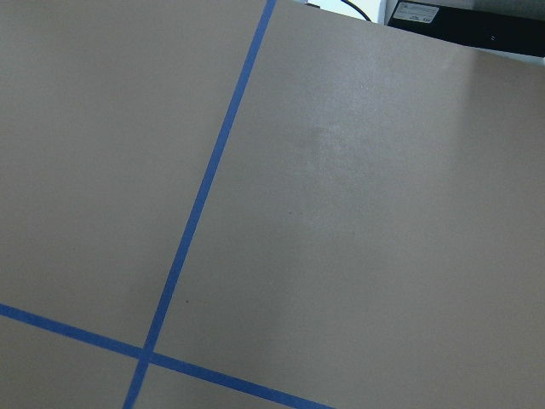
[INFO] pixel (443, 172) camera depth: 15.9 inches.
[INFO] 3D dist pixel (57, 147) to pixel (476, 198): 17.1 inches.
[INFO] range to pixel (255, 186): 15.8 inches.
